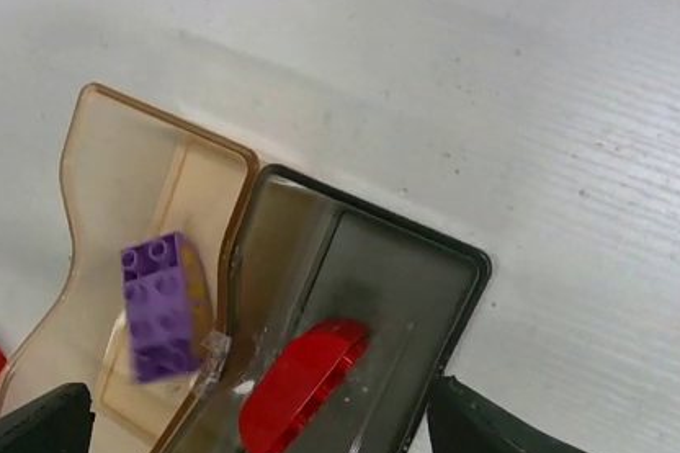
If the photo were rotated a quarter turn counterclockwise, would the purple lego seen at (156, 306) end up nearer the bottom or top?
=> Bottom
If fog creeps into the image from the bottom edge, which of the purple lego seen at (156, 306) or the red arched lego seen at (303, 388) is swallowed first?
=> The red arched lego
If the red arched lego seen at (303, 388) and the purple lego seen at (156, 306) swapped places, would the red arched lego seen at (303, 388) end up farther right in the picture?
=> No
